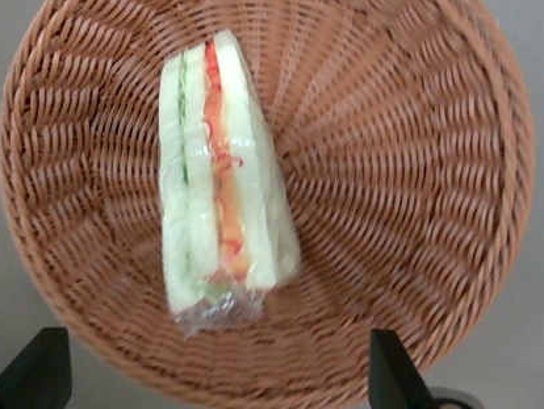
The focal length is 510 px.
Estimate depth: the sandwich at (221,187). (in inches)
Roughly 9.1 inches from the viewpoint.
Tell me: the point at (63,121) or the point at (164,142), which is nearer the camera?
The point at (164,142) is closer to the camera.
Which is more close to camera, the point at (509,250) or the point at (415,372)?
The point at (415,372) is the nearer one.
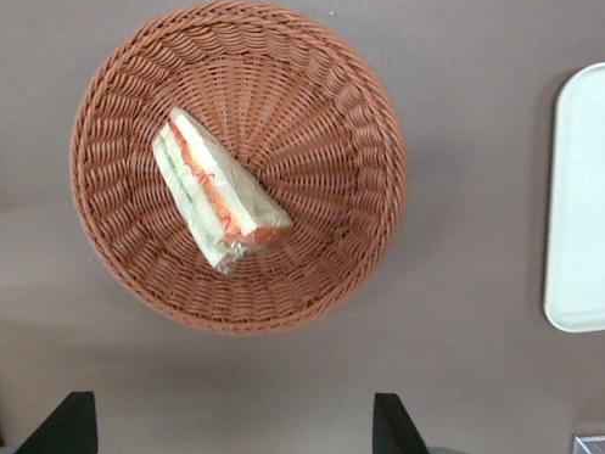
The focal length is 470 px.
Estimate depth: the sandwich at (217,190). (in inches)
Roughly 14.3 inches from the viewpoint.
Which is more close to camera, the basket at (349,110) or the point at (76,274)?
The basket at (349,110) is the nearer one.
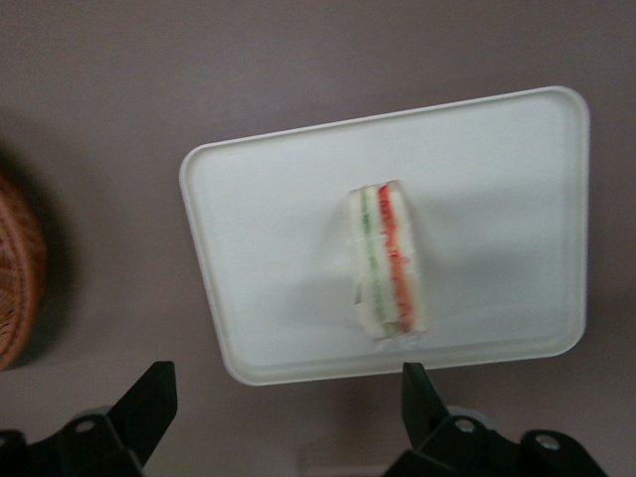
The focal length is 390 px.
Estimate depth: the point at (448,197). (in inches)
Roughly 14.6 inches from the viewpoint.
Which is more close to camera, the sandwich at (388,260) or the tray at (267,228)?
The sandwich is the nearer one.
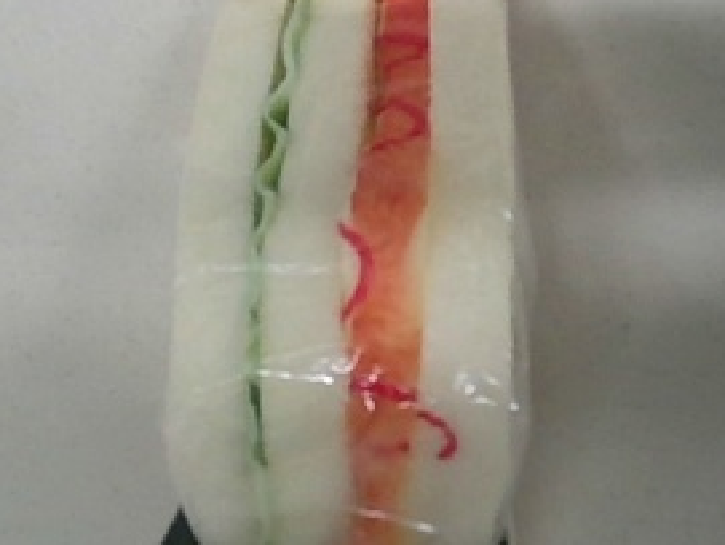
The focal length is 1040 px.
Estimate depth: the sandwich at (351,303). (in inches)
Roughly 5.2 inches from the viewpoint.
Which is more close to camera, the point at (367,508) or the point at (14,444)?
The point at (367,508) is the nearer one.
